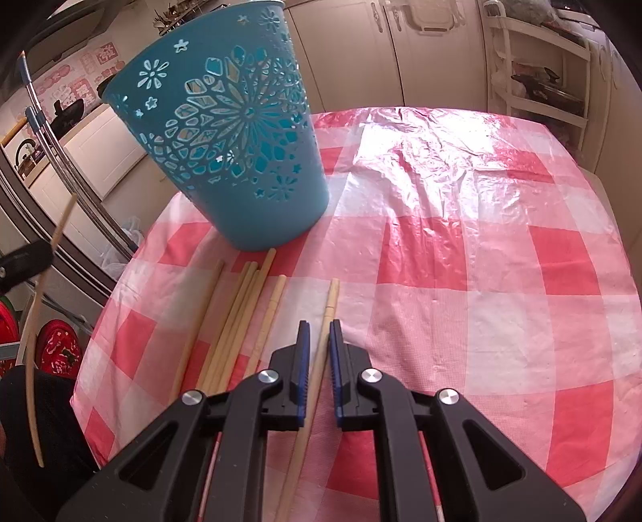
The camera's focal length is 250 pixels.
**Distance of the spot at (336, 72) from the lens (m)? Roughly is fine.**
Around 0.80 m

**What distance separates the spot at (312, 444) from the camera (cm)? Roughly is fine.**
Around 10 cm

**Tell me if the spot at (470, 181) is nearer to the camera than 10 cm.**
No

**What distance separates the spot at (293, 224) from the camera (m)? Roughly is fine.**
Around 0.17 m

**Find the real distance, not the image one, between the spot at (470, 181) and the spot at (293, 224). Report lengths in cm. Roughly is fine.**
Around 15 cm

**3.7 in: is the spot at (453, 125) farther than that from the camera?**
Yes

